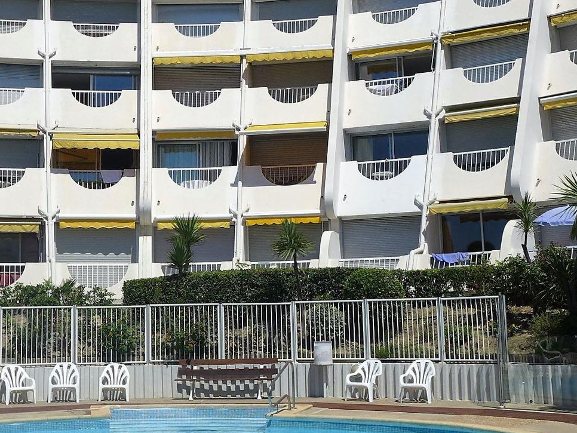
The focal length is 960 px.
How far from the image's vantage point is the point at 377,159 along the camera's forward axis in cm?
3662

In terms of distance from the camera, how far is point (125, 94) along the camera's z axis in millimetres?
36801

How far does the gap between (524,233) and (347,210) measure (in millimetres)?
7959

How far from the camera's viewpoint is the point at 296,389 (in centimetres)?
2057

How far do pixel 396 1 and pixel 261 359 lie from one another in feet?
71.1

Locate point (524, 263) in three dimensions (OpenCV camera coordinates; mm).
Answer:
(6235, 1228, 25783)

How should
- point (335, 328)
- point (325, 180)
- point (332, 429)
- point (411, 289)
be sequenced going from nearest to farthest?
1. point (332, 429)
2. point (335, 328)
3. point (411, 289)
4. point (325, 180)

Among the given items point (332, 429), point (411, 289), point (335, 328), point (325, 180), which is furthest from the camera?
point (325, 180)

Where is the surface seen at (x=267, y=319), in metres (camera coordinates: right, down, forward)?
(-0.47, 2.21, 20.93)

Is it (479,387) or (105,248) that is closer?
(479,387)

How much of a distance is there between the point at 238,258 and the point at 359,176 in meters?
5.33

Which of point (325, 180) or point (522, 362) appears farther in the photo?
point (325, 180)

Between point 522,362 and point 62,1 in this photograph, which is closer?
point 522,362

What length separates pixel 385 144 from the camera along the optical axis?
121 ft

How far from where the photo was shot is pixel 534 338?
1881 centimetres

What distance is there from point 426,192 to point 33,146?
1552 centimetres

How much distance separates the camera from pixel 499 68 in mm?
34274

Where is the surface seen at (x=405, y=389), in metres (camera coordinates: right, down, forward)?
(2.35, 3.48, 19.73)

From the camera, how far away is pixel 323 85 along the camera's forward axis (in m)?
36.5

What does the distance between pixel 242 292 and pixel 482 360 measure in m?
11.1

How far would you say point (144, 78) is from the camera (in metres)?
36.4

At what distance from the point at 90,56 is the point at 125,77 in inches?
78.3

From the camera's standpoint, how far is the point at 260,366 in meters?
20.2
